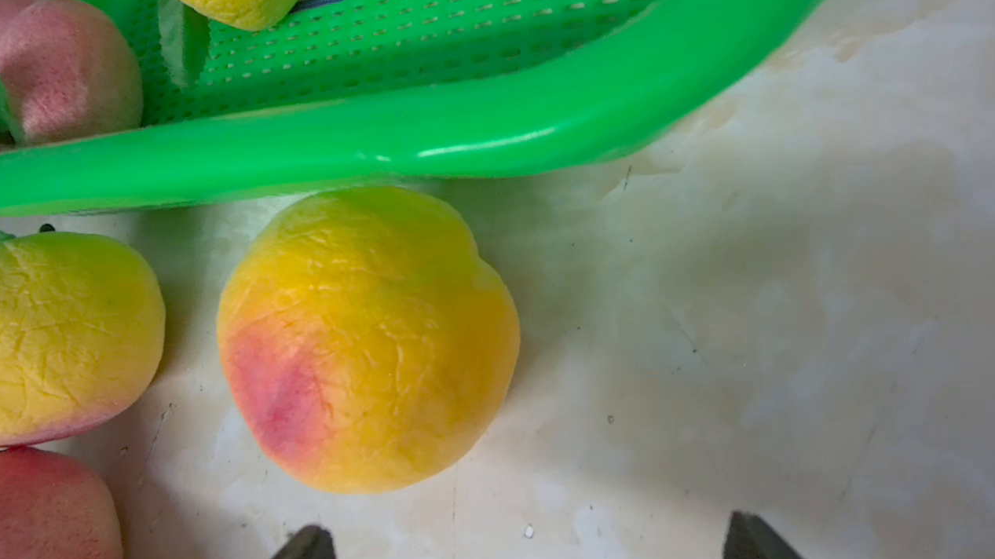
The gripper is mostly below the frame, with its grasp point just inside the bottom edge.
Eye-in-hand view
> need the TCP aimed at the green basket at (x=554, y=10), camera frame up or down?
Up.
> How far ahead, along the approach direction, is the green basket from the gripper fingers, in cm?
14.9 cm.
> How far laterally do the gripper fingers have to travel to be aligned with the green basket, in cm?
Right 0.7 cm.
